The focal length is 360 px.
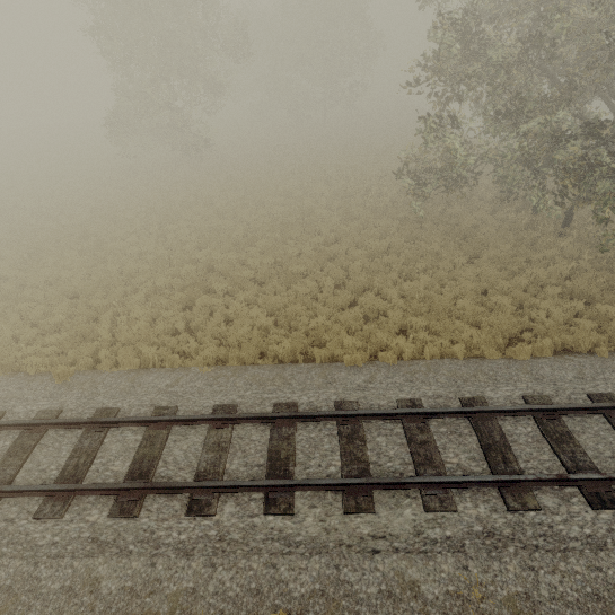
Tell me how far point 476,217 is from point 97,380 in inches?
674

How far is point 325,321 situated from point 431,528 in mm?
6241

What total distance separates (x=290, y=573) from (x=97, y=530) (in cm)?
344

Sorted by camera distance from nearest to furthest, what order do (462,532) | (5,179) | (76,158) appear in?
(462,532)
(5,179)
(76,158)

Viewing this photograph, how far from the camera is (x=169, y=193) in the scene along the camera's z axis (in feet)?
79.2

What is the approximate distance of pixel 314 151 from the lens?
99.7ft

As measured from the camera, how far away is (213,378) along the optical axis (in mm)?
9219

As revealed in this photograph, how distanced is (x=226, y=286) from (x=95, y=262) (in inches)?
273

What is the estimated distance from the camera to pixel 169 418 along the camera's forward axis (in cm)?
774

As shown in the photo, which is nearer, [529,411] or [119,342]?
[529,411]

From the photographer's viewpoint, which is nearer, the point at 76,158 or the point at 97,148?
the point at 76,158

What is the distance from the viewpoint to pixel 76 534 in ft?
19.9

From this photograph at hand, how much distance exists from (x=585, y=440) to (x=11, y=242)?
80.2 ft

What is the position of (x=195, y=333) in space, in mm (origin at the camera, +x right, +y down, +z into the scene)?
(-3612, 851, 11599)

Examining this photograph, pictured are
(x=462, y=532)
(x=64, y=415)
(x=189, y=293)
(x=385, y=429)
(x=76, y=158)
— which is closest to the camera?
(x=462, y=532)

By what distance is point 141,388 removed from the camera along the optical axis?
29.7 ft

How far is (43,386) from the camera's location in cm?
928

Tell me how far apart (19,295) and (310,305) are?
11135mm

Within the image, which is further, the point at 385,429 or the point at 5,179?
the point at 5,179

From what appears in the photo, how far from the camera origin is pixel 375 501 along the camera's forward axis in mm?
6271

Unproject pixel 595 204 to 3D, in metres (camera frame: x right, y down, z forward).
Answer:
(8.67, -3.08, 11.12)

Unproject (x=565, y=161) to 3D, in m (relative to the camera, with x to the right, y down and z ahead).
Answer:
(7.82, -4.39, 11.21)

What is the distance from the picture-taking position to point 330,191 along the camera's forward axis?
2154 cm
